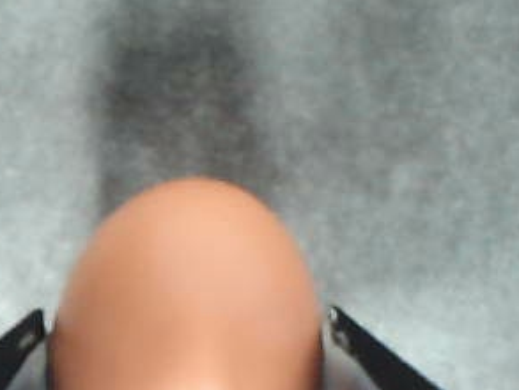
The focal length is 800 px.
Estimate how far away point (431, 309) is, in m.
0.15
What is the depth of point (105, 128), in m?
0.15
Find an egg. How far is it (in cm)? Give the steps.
Location: (185, 343)
Edge pixels: (50, 362), (319, 362)
Apparent size = 319 - 50 = 269 px
Real size: about 3.9 cm
Depth = focal length * real size / apparent size = 800 * 3.9 / 269 = 11.6 cm
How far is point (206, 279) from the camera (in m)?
0.11
